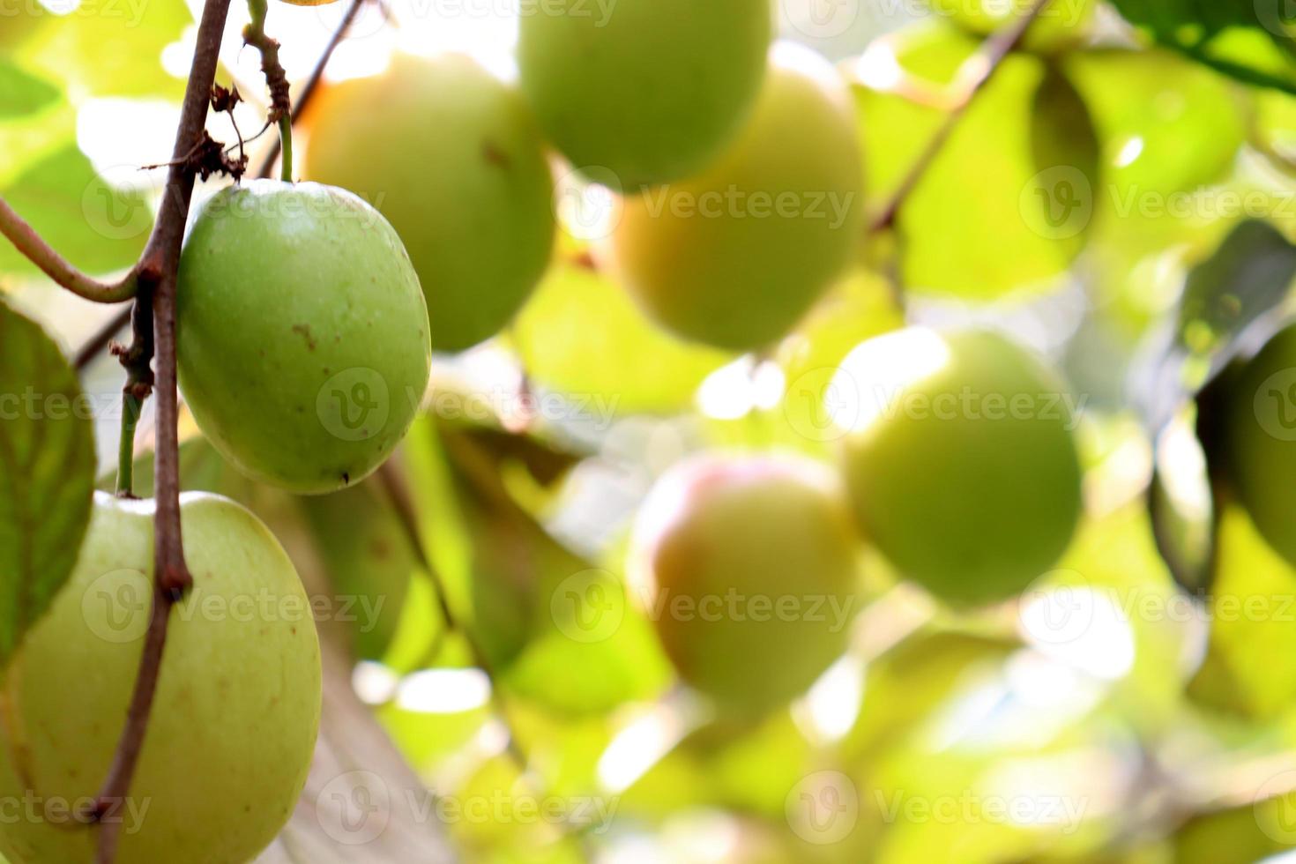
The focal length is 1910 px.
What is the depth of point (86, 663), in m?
0.216
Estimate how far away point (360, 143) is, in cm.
27.5
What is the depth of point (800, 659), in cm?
34.8
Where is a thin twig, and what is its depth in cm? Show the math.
Location: (441, 591)
Endpoints: (383, 464), (526, 770)
Size in the image = √((526 - 383)² + (770 - 464)²) = 338 px
Actual size ≈ 5.6 cm
Depth = focal length · actual size / size in the image = 1910 · 5.6 / 338 = 31.6 cm
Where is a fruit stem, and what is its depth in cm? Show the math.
Location: (127, 444)
Endpoints: (123, 496), (131, 392)
Size in the image = √((131 - 123)² + (496 - 392)²) = 104 px
Actual size ≈ 1.2 cm
Depth = focal length · actual size / size in the image = 1910 · 1.2 / 104 = 22.0 cm
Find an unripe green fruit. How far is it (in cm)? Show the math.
Location: (301, 333)
Endpoints: (270, 180), (330, 491)
Size in the image = √((330 - 270)² + (491 - 180)²) = 317 px
Actual size ≈ 3.5 cm
Depth = focal length · actual size / size in the image = 1910 · 3.5 / 317 = 21.1 cm
